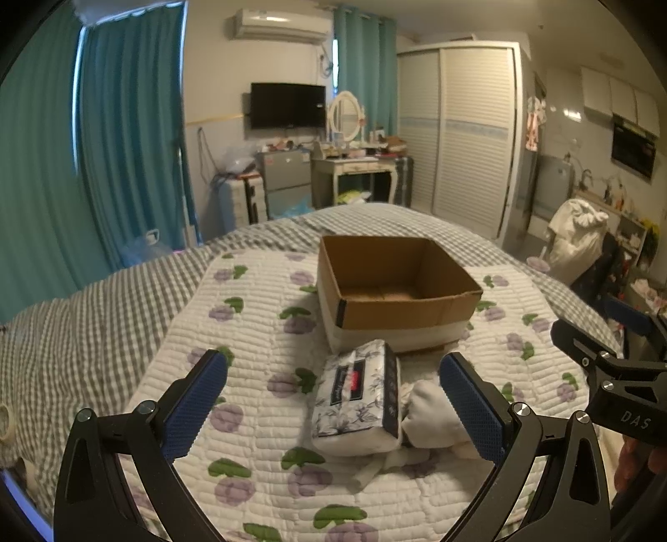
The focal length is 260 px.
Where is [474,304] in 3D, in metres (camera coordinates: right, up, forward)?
(0.207, -0.036, 0.330)

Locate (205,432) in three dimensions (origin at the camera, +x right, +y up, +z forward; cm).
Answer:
(-15.8, -19.1, 25.5)

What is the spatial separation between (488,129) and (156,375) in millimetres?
2637

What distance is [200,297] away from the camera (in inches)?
17.58

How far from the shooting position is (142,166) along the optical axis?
1486 millimetres

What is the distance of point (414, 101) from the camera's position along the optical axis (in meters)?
2.23

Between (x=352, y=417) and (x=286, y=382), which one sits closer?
(x=352, y=417)

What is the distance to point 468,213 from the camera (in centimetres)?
223.6

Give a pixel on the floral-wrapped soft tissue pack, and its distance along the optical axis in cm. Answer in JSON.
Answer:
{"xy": [357, 398], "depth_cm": 22.4}

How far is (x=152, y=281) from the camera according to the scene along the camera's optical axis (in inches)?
18.15

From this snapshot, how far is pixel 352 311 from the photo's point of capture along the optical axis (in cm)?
28.8

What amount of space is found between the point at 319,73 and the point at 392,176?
50.07 inches

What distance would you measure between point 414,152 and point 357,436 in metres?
2.96

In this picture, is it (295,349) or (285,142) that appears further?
(285,142)

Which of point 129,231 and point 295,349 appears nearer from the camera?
point 295,349

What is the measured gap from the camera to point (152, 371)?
29.2 centimetres

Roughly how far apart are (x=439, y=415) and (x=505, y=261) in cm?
54.2

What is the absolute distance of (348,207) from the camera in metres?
0.86
